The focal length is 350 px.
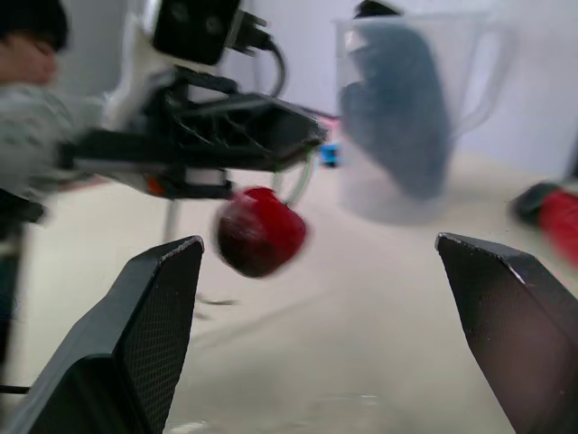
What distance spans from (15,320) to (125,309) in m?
0.421

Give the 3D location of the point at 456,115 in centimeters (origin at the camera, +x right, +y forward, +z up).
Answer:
(21.1, 44.6, 13.0)

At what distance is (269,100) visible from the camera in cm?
12.3

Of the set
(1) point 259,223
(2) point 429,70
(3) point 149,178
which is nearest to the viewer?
(1) point 259,223

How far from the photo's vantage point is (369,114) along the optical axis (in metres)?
0.470

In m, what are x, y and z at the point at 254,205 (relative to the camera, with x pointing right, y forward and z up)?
(-0.012, 0.115, 0.004)

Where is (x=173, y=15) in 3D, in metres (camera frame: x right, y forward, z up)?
(-0.056, 0.169, 0.097)

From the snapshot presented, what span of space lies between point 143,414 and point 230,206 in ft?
0.231

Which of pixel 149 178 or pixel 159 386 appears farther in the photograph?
pixel 149 178

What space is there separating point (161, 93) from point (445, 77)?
0.365 meters

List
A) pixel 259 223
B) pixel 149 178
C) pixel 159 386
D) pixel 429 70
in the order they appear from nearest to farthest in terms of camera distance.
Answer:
pixel 159 386 < pixel 259 223 < pixel 149 178 < pixel 429 70

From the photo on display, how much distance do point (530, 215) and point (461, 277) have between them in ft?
1.494

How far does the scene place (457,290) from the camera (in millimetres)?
91

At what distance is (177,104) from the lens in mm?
162

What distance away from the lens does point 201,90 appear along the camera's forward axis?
17.3cm

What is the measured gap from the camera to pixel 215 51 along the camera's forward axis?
191 mm

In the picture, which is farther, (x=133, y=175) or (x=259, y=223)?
(x=133, y=175)

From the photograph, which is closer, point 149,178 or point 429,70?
point 149,178

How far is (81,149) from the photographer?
13.9cm

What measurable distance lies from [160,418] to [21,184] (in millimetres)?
231

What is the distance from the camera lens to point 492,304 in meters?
0.075

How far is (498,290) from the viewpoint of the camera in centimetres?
7.3

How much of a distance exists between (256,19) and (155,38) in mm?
65
